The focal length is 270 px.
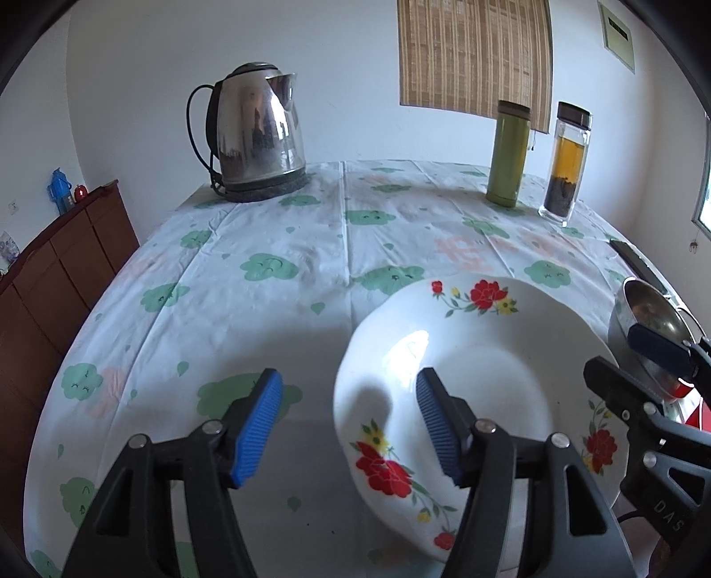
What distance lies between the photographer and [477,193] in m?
0.426

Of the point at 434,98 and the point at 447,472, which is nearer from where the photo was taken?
the point at 447,472

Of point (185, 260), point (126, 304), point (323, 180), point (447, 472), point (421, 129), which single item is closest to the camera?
point (447, 472)

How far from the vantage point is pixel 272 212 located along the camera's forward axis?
0.365 m

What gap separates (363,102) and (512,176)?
137.2 cm

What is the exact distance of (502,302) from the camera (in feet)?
0.540

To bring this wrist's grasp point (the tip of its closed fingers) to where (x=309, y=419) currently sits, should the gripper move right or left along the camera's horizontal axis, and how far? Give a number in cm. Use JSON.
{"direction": "left", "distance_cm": 2.2}

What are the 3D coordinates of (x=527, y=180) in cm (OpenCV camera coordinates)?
(47.2, -32.4, 54.5)

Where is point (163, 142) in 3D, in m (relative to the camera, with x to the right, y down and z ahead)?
(-1.263, -1.107, 1.295)

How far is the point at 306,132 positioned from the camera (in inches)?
55.13

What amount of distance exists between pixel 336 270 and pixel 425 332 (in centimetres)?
11.9

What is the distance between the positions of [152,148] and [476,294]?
7.022ft

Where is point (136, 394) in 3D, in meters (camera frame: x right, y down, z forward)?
(-0.161, 0.069, 0.153)

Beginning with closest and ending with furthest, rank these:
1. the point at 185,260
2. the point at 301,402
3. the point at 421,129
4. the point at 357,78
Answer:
1. the point at 301,402
2. the point at 185,260
3. the point at 357,78
4. the point at 421,129

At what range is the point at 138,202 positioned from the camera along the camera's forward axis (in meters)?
1.556

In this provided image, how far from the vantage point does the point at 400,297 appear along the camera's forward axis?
0.160 m

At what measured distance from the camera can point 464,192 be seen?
0.419m

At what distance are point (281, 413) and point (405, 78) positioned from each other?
1826mm

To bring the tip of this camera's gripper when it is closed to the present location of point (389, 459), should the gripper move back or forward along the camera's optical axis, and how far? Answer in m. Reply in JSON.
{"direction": "back", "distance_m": 0.031}

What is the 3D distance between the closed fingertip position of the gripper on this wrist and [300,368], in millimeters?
55

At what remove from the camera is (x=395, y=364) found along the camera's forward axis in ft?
0.485

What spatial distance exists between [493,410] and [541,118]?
87.14 inches

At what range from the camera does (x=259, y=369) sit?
0.570 feet

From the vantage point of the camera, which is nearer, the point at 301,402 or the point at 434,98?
the point at 301,402

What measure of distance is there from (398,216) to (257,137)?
268 mm

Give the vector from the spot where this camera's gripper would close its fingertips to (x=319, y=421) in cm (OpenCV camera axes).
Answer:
(-1.6, 3.3, 1.7)

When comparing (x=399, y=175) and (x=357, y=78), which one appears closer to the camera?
(x=399, y=175)
